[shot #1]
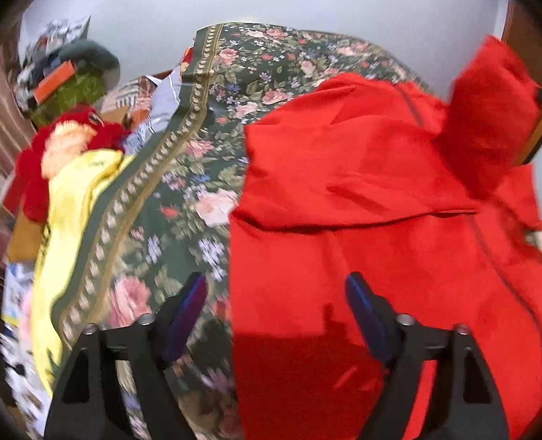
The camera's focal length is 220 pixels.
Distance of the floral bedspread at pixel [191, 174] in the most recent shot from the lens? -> about 28.9 cm
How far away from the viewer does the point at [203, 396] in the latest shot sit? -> about 11.8 cm
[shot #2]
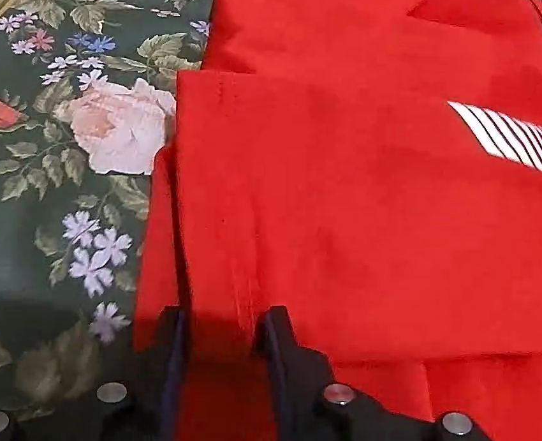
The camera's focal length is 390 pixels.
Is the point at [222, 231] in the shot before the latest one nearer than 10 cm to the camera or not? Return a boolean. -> false
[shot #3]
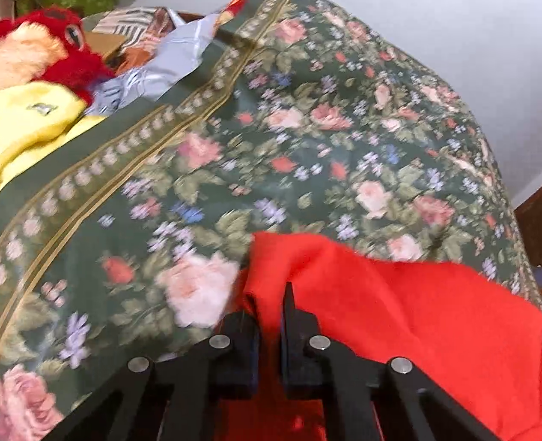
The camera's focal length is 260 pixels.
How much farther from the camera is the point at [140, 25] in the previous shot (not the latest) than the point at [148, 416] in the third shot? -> 15.0 cm
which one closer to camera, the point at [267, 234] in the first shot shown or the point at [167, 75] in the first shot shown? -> the point at [267, 234] in the first shot shown
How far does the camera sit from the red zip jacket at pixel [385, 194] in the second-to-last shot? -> about 14.8 cm
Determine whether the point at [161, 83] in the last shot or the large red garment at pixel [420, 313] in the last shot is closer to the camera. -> the large red garment at pixel [420, 313] in the last shot
